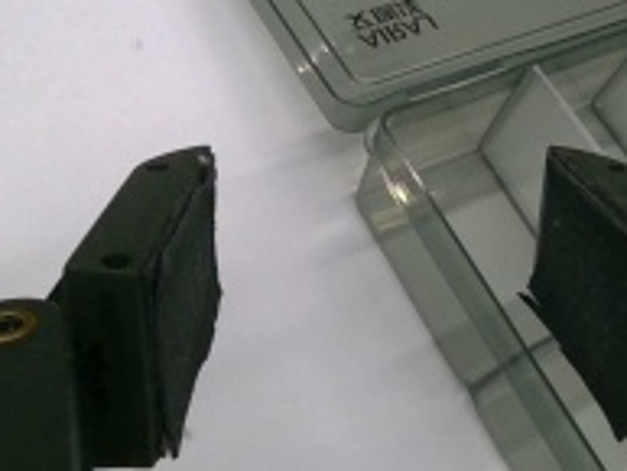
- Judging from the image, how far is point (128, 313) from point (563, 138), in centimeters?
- 14.2 centimeters.
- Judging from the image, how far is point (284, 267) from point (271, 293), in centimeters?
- 0.8 centimeters.
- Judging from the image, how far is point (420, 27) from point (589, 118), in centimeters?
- 6.5 centimeters.
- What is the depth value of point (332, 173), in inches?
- 8.3 inches.
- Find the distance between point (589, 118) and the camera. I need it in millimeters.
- 234 millimeters.
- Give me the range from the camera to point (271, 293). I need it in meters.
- 0.191 meters.
